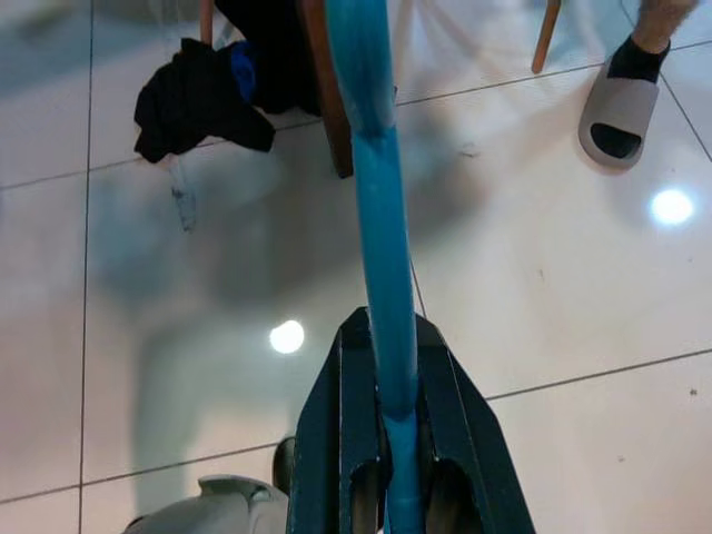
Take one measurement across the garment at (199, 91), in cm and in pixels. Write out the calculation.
Actual size: about 21.0 cm
Edge pixels: (194, 40), (204, 136)
Apparent size = sqrt((204 - 194)^2 + (136 - 40)^2) = 97 px
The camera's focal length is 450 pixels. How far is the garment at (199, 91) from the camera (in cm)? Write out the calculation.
Depth = focal length * actual size / apparent size = 450 * 21.0 / 97 = 97.4 cm
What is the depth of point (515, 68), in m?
0.935
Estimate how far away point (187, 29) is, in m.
1.039
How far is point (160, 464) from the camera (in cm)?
70.4
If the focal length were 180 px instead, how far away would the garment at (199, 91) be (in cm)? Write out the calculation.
Depth = focal length * actual size / apparent size = 180 * 21.0 / 97 = 39.0 cm
